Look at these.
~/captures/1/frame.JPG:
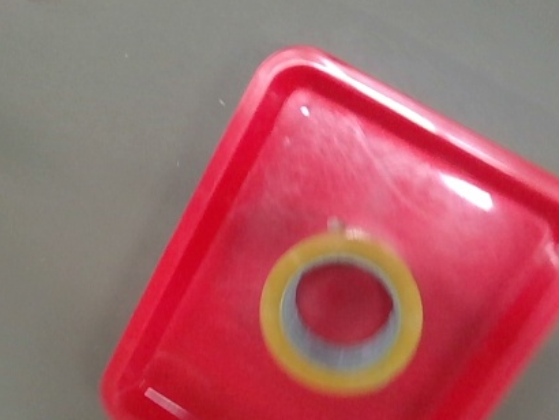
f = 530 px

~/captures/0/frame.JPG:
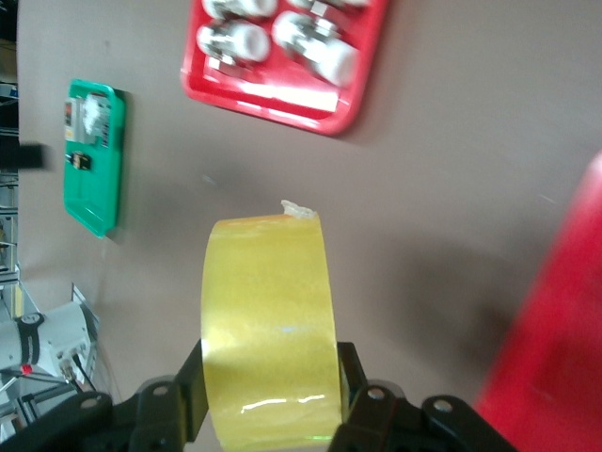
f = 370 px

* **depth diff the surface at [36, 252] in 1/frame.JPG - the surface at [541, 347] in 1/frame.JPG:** 7.0 cm
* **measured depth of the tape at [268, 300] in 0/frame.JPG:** 13.8 cm
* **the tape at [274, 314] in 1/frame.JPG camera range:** 38.3 cm
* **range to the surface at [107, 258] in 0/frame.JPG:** 87.1 cm
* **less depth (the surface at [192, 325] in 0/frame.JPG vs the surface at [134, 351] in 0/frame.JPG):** the surface at [192, 325] in 0/frame.JPG
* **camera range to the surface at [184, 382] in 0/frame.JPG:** 12.5 cm
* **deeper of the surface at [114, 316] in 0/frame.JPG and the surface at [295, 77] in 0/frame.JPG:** the surface at [114, 316] in 0/frame.JPG
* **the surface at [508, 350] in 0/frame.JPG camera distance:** 31.9 cm
